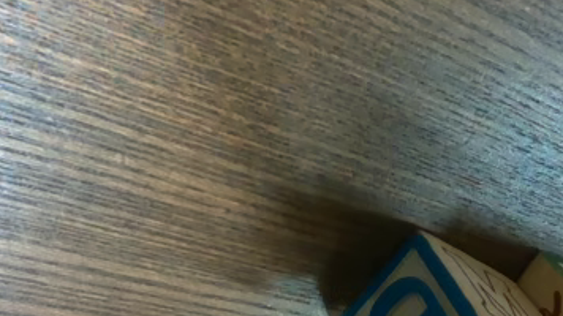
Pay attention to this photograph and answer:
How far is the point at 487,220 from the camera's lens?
0.342ft

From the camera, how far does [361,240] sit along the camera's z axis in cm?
10.2

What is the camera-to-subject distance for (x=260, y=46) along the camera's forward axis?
0.082 m

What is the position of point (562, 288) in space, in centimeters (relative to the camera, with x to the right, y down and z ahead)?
(5.7, 2.7, 10.0)

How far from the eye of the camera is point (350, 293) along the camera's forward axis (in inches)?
4.23

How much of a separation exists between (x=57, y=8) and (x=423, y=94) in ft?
0.195

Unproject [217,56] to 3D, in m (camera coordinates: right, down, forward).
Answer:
(-0.010, -0.016, 0.082)

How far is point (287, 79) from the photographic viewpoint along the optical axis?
0.279 feet

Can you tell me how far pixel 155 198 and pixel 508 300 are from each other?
68mm

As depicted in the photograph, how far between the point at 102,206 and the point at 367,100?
4.9cm

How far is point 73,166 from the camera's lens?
87mm

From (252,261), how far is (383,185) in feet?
0.096

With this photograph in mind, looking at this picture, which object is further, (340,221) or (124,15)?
(340,221)

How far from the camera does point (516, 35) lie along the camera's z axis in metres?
0.087

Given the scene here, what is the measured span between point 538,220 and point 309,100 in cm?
5.9

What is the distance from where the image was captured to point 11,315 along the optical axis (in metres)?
0.097

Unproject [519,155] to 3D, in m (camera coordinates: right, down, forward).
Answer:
(0.047, 0.000, 0.098)

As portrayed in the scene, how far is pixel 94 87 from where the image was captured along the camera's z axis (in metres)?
0.081

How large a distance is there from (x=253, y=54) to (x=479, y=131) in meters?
0.045
